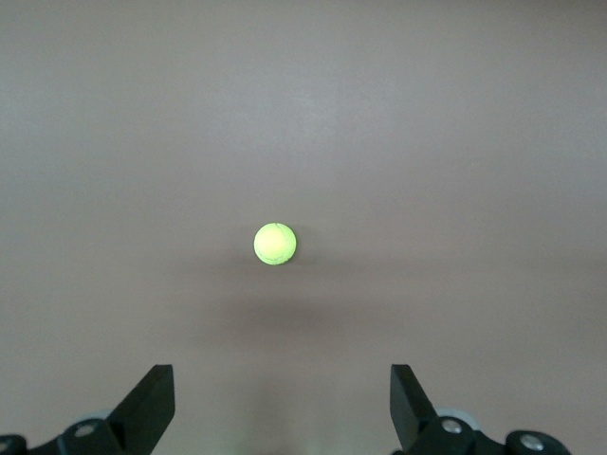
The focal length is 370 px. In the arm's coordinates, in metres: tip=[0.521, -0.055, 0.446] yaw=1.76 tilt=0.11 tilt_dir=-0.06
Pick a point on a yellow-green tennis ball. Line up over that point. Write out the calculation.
Yellow-green tennis ball: at (275, 244)
Where the gripper would land: (307, 217)
Gap right in the image ≈ -0.048 m
Gap up in the image ≈ -0.032 m
Image right, in the arm's axes = (cos(yaw), sin(yaw)) = (cos(1.76), sin(1.76)) = (-0.188, 0.982)
Image up, in the arm's axes = (-sin(yaw), cos(yaw)) = (-0.982, -0.188)
Move = gap right × image right + gap up × image up = -0.048 × (-0.188, 0.982) + (-0.032) × (-0.982, -0.188) = (0.040, -0.041) m
Target = tip + move = (0.521, -0.055) + (0.040, -0.041) = (0.561, -0.096) m
Length of the move = √(0.040² + (-0.041)²) = 0.057 m
Already lined up (within 0.02 m)? 0.057 ≥ 0.02, so no
